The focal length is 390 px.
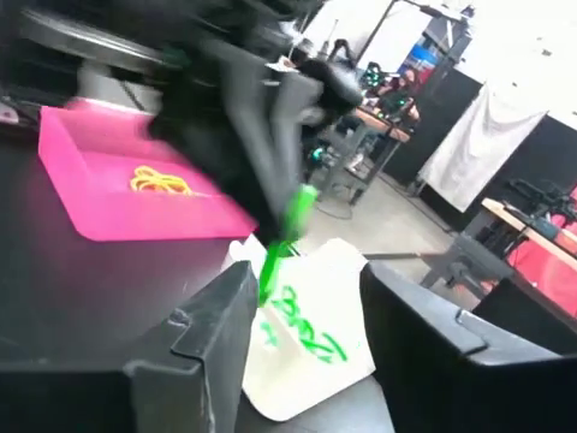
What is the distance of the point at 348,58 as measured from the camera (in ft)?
12.228

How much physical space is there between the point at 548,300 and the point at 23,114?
269.2 centimetres

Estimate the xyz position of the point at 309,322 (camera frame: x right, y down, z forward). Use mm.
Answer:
(22, 116, 429)

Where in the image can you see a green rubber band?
(281, 245)

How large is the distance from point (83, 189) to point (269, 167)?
0.854 feet

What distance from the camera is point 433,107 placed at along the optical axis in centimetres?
461.5

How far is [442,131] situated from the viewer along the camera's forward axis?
14.985 ft

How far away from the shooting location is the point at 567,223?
9.059 feet

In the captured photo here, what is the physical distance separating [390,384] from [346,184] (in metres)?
3.646

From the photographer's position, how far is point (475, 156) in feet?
14.205

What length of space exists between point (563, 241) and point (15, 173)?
9.419ft

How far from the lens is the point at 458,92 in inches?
175.24

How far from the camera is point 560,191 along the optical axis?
2.770 metres

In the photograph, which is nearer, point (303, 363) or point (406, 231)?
point (303, 363)

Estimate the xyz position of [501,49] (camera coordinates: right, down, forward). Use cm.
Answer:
(226.1, -176.7, 416.2)

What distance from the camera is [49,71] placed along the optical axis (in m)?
0.146

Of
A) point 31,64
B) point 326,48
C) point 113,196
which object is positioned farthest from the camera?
point 326,48

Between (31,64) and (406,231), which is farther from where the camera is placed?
(406,231)
